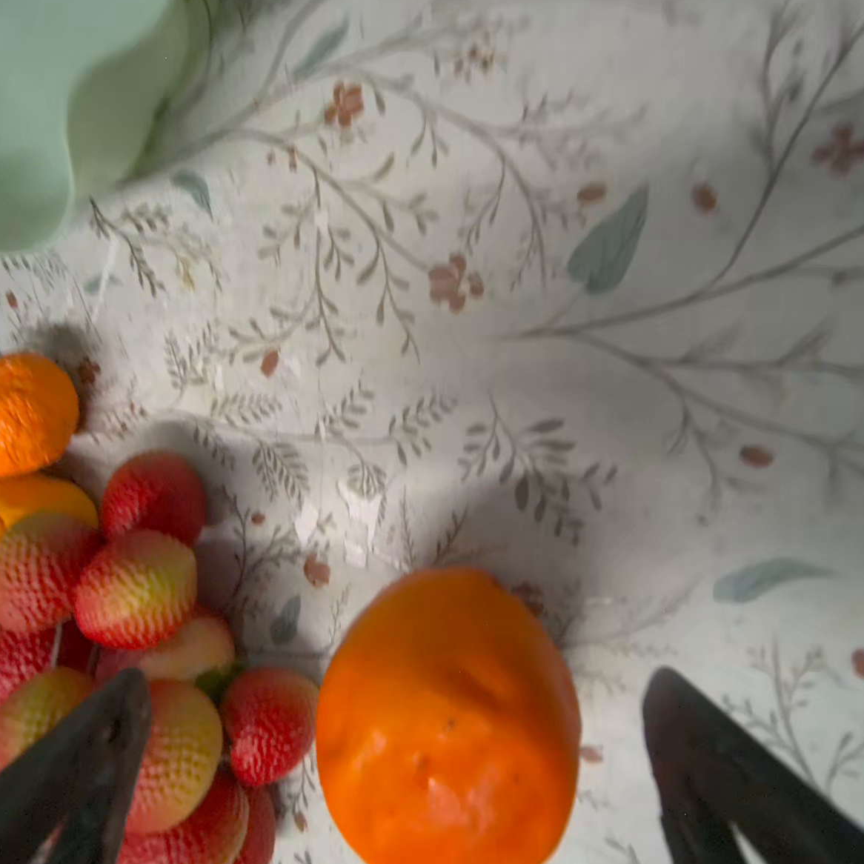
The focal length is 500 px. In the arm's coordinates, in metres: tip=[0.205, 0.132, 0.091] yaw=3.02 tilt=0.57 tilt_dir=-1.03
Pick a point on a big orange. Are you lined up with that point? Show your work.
Big orange: at (446, 715)
Where the gripper would land: (432, 635)
Offset right in the picture ≈ 0.006 m
Offset up in the picture ≈ -0.013 m
Picture right, in the arm's axes = (cos(yaw), sin(yaw)) = (cos(3.02), sin(3.02)) = (-0.993, 0.121)
Picture up, in the arm's axes = (-sin(yaw), cos(yaw)) = (-0.121, -0.993)
Move = offset right × picture right + offset up × picture up = 0.006 × (-0.993, 0.121) + (-0.013) × (-0.121, -0.993) = (-0.004, 0.014) m
Goal = tip + move = (0.205, 0.132) + (-0.004, 0.014) = (0.201, 0.146) m
Length of the move = √((-0.004)² + 0.014²) = 0.015 m
Lined up (within 0.02 m)? 0.015 < 0.02, so yes
